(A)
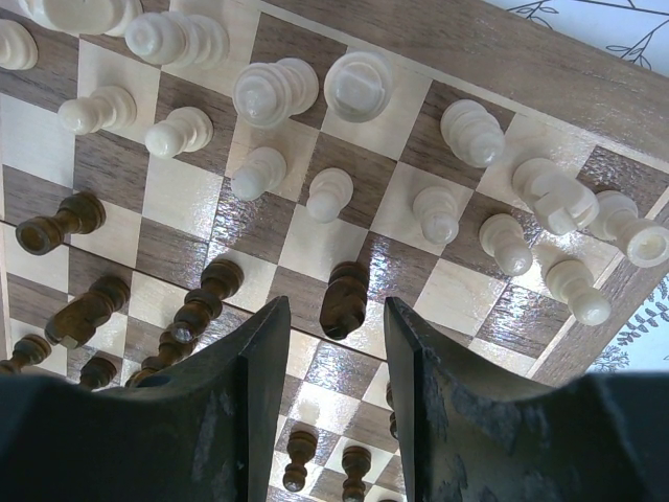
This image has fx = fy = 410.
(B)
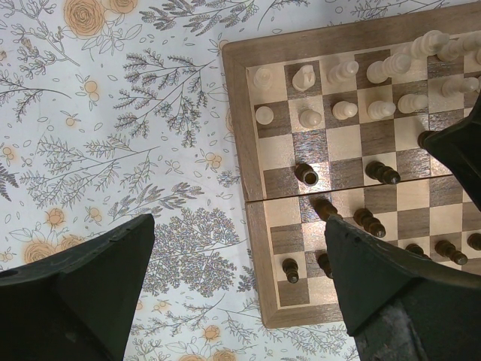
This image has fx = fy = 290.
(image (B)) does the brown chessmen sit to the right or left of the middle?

right

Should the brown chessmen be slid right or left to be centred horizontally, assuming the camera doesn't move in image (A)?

right

